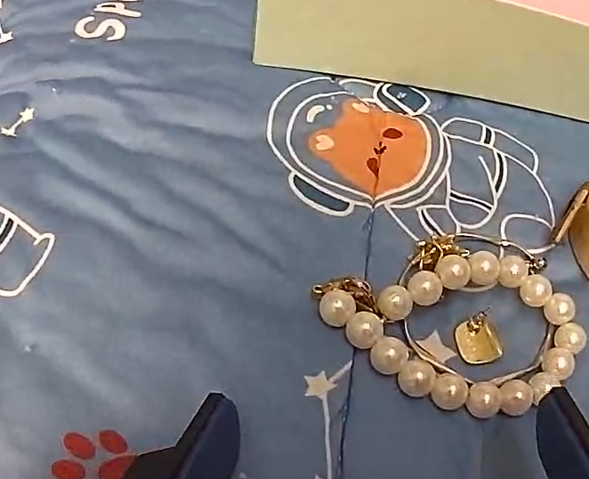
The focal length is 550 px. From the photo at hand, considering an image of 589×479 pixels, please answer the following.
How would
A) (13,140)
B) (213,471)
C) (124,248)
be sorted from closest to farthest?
(213,471) < (124,248) < (13,140)

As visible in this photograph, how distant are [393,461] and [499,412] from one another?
3.3 centimetres

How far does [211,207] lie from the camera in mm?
163

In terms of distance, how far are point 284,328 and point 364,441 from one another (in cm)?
3.6

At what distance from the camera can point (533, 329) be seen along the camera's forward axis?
150mm

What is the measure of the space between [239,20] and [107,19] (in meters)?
0.060

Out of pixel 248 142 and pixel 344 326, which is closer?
pixel 344 326

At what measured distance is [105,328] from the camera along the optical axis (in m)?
0.133

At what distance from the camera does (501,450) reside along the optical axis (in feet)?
0.410

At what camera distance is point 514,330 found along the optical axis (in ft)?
0.490

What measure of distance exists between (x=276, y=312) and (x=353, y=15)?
116 mm

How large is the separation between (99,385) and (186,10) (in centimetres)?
17.2

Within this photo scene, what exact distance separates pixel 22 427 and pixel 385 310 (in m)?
0.100

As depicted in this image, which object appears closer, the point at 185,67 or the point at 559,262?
the point at 559,262

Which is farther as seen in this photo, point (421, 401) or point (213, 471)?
point (421, 401)

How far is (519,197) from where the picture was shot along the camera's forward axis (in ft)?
0.603

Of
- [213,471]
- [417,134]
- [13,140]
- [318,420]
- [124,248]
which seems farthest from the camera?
[417,134]

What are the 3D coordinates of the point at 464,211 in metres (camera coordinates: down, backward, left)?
(-0.010, -0.178, -0.057)

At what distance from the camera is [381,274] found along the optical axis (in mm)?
158

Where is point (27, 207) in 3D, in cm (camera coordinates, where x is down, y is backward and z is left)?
(-1.0, -15.3, 8.3)

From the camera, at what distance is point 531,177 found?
0.191 metres

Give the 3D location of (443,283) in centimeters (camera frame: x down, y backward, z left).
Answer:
(1.2, -14.9, -4.2)

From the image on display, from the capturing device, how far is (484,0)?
178 mm
